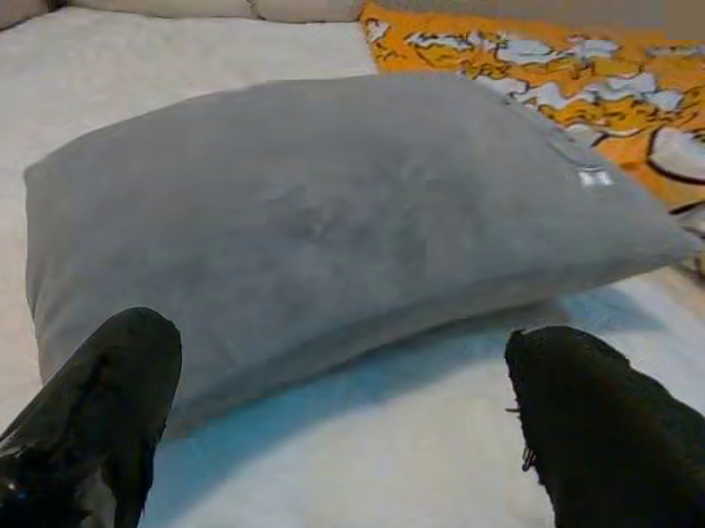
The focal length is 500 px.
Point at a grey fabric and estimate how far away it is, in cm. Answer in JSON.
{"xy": [308, 223], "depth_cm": 24.3}
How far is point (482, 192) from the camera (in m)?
0.270
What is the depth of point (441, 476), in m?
0.284
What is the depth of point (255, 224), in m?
0.240
